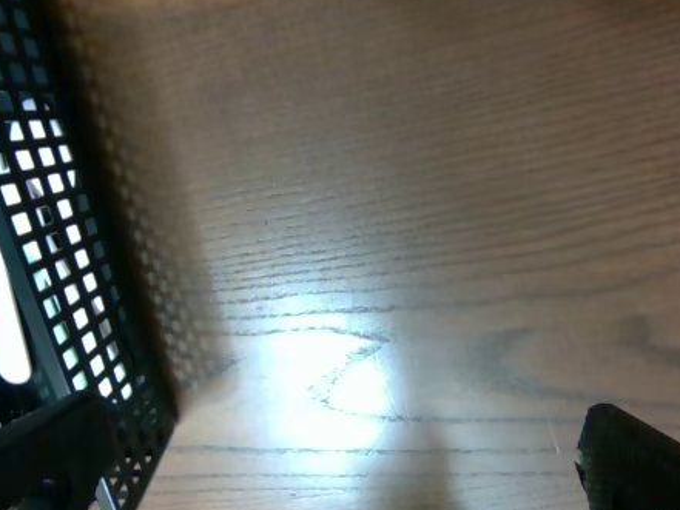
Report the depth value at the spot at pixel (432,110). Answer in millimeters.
234 millimeters
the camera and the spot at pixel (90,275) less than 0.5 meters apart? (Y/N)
Y
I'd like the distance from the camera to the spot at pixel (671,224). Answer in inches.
9.2 inches
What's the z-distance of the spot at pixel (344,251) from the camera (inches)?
10.2 inches
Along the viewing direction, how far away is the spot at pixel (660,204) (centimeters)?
23.3 centimeters
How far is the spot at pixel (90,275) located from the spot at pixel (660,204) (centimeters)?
27.4 centimeters
